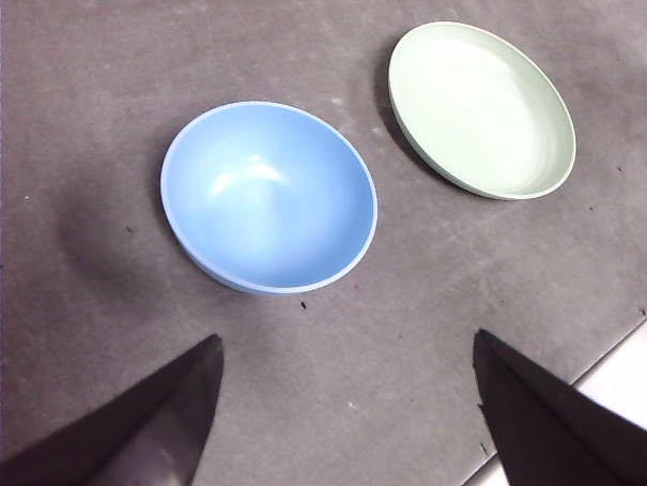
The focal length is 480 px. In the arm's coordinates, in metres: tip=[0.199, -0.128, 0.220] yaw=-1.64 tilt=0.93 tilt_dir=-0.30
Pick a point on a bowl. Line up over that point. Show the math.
Bowl: at (268, 195)
Where the gripper would land: (252, 447)
Gap right in the picture ≈ -0.007 m, ignoring height (the point only appears right of the landing spot because of the viewpoint)
Gap up in the picture ≈ 0.166 m
Picture right, in the arm's axes = (cos(yaw), sin(yaw)) = (cos(-1.64), sin(-1.64)) = (-0.069, -0.998)
Picture up, in the arm's axes = (-sin(yaw), cos(yaw)) = (0.998, -0.069)
Move = gap right · picture right + gap up · picture up = -0.007 · (-0.069, -0.998) + 0.166 · (0.998, -0.069) = (0.166, -0.004) m
New position = tip + move = (0.199, -0.128) + (0.166, -0.004) = (0.365, -0.132) m
Distance to move = √(0.166² + (-0.004)²) = 0.166 m
Lined up before the move (within 0.02 m)? 0.166 ≥ 0.02, so no
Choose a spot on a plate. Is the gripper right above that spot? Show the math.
Plate: at (479, 108)
Where the gripper would land: (252, 447)
Gap right in the picture ≈ 0.191 m
Gap up in the picture ≈ 0.314 m
Picture right, in the arm's axes = (cos(yaw), sin(yaw)) = (cos(-1.64), sin(-1.64)) = (-0.069, -0.998)
Picture up, in the arm's axes = (-sin(yaw), cos(yaw)) = (0.998, -0.069)
Move = gap right · picture right + gap up · picture up = 0.191 · (-0.069, -0.998) + 0.314 · (0.998, -0.069) = (0.300, -0.212) m
New position = tip + move = (0.199, -0.128) + (0.300, -0.212) = (0.499, -0.340) m
Distance to move = √(0.300² + (-0.212)²) = 0.367 m
Lined up (within 0.02 m)? 0.367 ≥ 0.02, so no
